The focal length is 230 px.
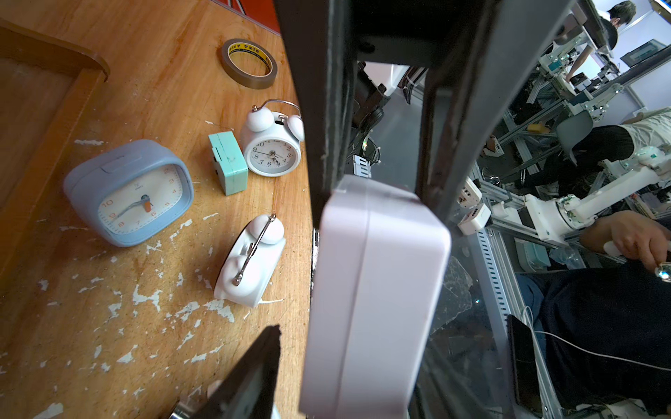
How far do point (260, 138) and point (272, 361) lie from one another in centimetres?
26.5

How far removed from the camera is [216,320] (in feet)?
0.886

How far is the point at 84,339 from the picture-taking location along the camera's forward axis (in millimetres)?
217

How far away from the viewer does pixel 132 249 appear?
260 millimetres

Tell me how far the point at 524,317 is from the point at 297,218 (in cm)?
58.2

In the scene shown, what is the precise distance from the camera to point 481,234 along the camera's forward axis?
0.617 m

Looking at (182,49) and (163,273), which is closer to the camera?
(163,273)

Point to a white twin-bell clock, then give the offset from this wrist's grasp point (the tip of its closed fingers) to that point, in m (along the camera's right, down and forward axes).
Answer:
(251, 264), offset (-0.082, 0.004, 0.123)

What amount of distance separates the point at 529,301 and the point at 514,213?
0.858 feet

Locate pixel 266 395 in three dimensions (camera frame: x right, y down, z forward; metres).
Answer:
(-0.024, 0.060, 0.078)

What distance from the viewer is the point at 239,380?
0.212 feet

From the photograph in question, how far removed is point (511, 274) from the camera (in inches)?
24.08

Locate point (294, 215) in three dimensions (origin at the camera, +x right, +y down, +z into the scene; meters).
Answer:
(-0.071, 0.020, 0.373)

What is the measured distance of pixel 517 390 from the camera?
0.455 meters

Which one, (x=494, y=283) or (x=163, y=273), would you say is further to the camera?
(x=494, y=283)

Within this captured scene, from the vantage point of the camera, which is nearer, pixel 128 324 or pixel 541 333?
pixel 128 324

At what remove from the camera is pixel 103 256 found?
9.67 inches

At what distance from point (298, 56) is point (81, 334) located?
315mm
